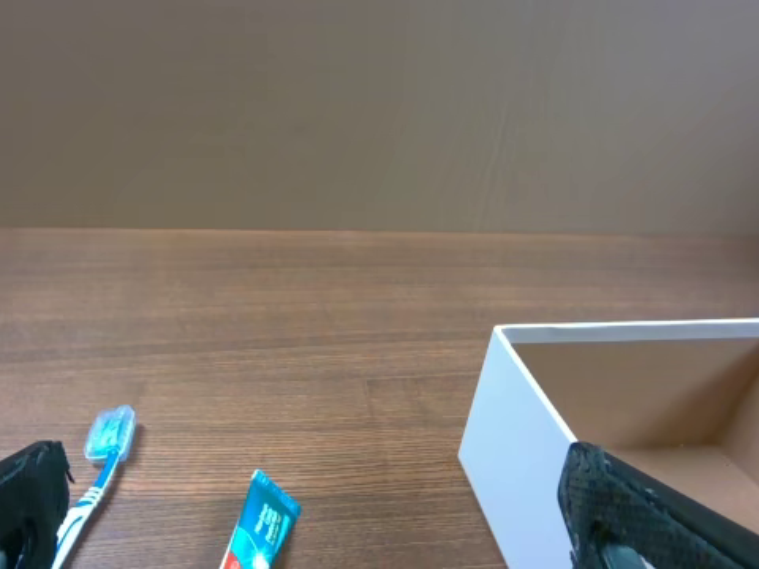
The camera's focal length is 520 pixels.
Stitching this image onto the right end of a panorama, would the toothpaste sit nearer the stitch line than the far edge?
Yes
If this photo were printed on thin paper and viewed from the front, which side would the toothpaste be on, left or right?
Left
